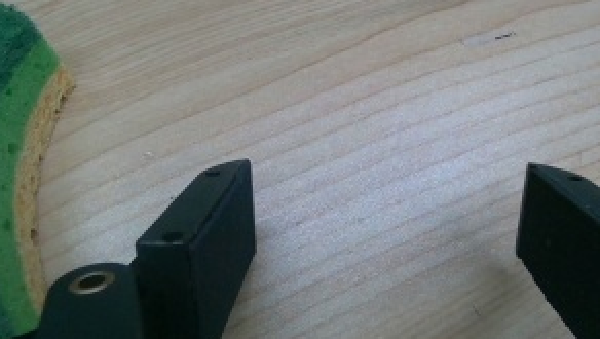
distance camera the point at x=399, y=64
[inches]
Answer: 5.5
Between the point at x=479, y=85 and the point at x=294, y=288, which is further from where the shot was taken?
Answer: point at x=479, y=85
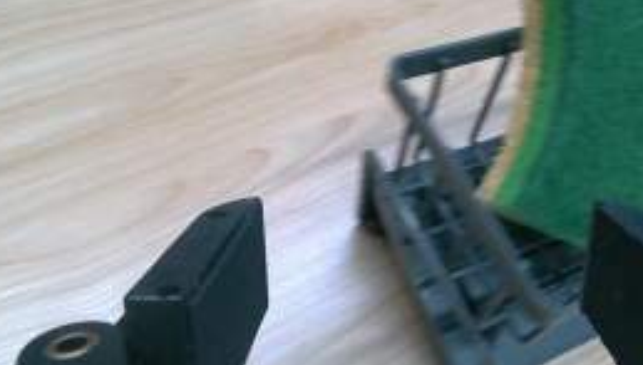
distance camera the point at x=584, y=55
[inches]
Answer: 6.2
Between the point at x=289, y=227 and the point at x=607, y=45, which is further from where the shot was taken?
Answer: point at x=289, y=227
